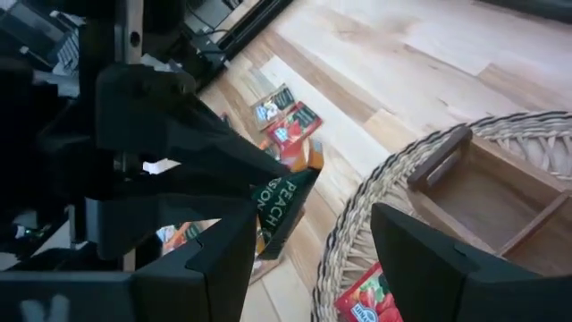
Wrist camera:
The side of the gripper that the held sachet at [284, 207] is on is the left.
